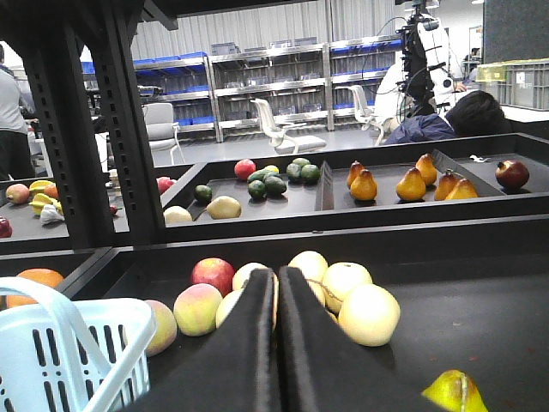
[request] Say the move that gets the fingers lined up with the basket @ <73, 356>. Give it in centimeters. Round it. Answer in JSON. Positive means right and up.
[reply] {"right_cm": -14, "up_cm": -15}
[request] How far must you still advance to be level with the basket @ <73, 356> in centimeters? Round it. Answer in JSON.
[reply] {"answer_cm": 15}
